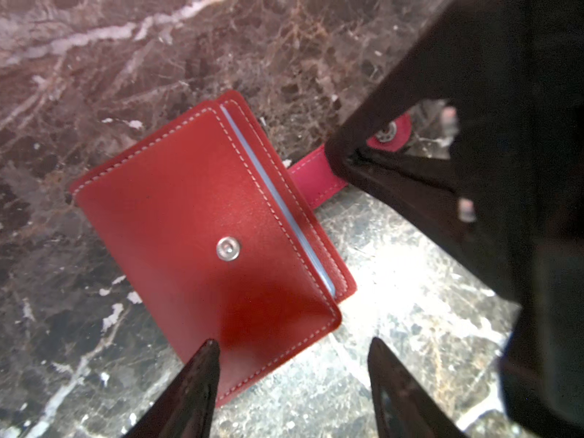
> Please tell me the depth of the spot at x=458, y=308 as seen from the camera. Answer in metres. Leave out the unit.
0.126
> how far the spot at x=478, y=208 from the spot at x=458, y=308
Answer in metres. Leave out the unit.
0.094
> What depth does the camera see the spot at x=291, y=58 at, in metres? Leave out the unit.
0.112
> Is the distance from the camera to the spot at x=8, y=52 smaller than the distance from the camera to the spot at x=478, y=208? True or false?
False
